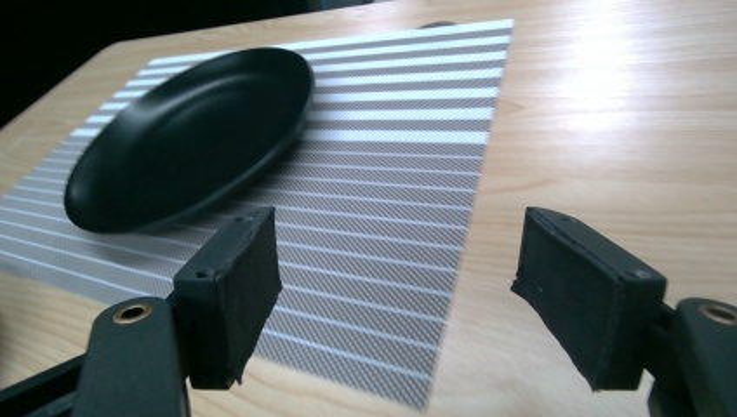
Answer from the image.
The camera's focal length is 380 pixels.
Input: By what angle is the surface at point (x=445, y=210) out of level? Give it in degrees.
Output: 0
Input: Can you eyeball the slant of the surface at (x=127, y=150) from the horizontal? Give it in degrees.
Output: 26
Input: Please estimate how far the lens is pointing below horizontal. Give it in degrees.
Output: 47
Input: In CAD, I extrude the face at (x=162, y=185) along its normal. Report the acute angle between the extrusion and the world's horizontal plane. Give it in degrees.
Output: 87
